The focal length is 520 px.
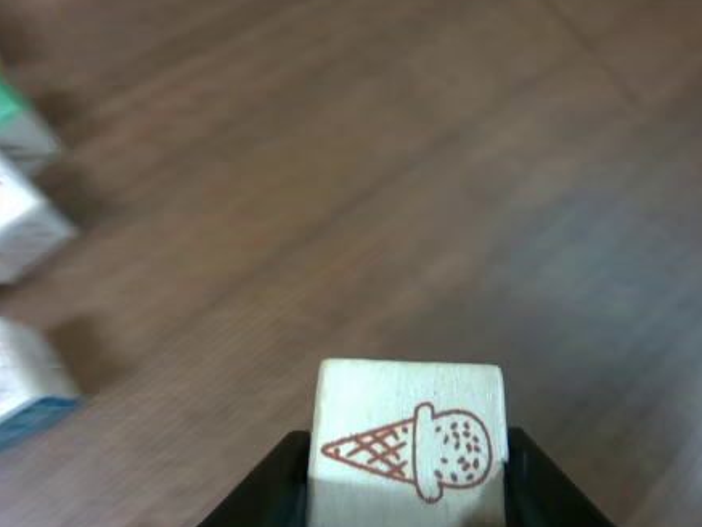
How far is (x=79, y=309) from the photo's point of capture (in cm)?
20.3

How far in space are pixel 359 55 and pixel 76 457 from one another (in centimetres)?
20.2

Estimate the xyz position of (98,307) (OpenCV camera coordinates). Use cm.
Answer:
(-9.2, 1.6, 20.3)

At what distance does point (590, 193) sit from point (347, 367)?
0.644 ft

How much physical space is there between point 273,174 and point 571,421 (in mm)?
161

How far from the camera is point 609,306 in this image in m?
0.221

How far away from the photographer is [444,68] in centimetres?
25.3

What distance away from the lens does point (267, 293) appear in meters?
0.210

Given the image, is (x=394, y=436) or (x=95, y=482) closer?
(x=394, y=436)

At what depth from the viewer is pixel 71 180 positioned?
218 mm

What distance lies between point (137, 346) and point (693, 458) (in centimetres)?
22.8

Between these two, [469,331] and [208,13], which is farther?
[208,13]

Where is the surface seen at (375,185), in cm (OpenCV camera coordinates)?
(1.1, -3.4, 22.9)

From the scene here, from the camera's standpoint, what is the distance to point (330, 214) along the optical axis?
22.3cm

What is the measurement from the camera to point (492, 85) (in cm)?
25.2

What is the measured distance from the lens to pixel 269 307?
8.21 inches

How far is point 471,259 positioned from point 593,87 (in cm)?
12.1

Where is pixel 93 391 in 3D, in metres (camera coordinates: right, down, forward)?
(-0.090, 0.045, 0.194)

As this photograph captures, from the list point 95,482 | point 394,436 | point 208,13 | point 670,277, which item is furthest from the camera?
point 208,13

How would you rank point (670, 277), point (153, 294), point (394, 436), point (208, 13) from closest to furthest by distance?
point (394, 436), point (153, 294), point (670, 277), point (208, 13)

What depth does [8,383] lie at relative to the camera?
16.5 centimetres

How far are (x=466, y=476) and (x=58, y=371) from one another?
160mm

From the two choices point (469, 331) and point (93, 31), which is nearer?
point (469, 331)
